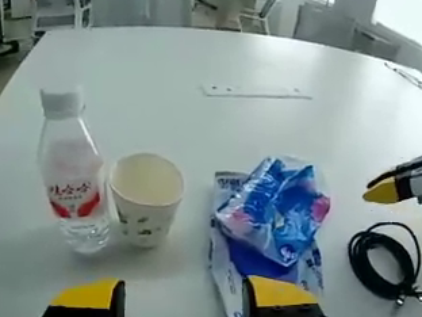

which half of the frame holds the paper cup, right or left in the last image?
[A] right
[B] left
B
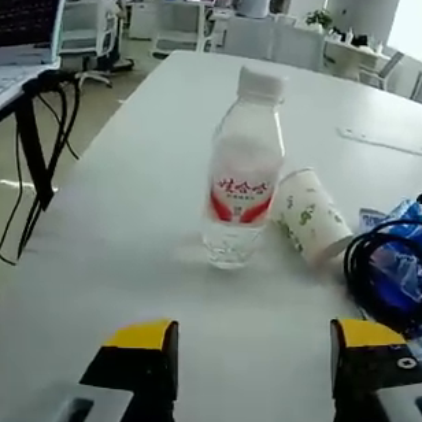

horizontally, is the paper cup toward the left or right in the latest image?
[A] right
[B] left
A
